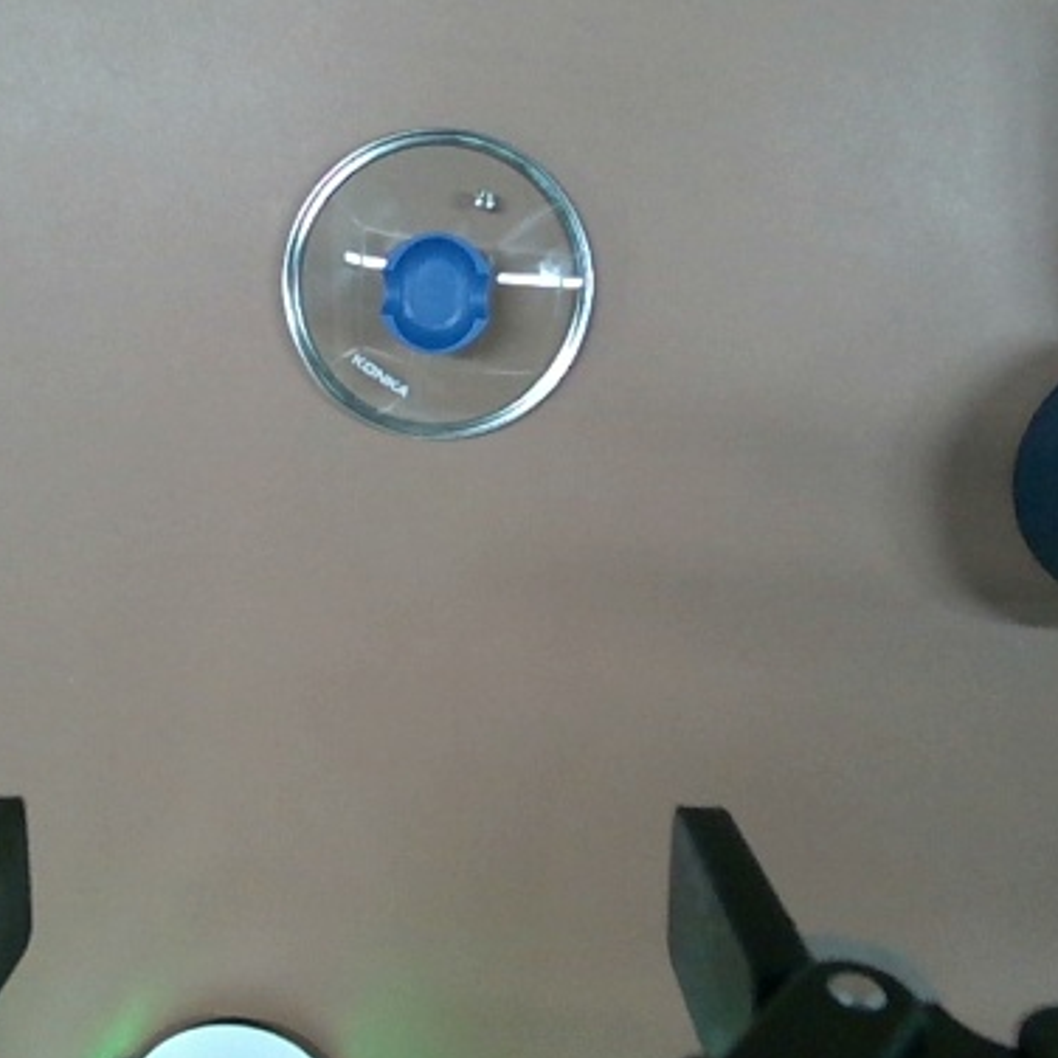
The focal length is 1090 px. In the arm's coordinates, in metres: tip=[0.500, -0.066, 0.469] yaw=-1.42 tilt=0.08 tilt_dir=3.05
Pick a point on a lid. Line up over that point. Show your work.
Lid: pixel (440, 260)
Going straight down, the gripper lands at: (418, 427)
Offset right in the image: about 0.014 m
Offset up in the image: about 0.095 m
Image right, in the arm's axes = (cos(yaw), sin(yaw)) = (cos(-1.42), sin(-1.42)) = (0.150, -0.989)
Image up, in the arm's axes = (-sin(yaw), cos(yaw)) = (0.989, 0.150)
Move = offset right * image right + offset up * image up = 0.014 * (0.150, -0.989) + 0.095 * (0.989, 0.150) = (0.096, 0.000) m
Goal = tip + move = (0.500, -0.066) + (0.096, 0.000) = (0.596, -0.066) m
Length of the move = sqrt(0.096^2 + 0.000^2) = 0.096 m
Lined up to begin with (within 0.02 m)? 0.096 >= 0.02, so no
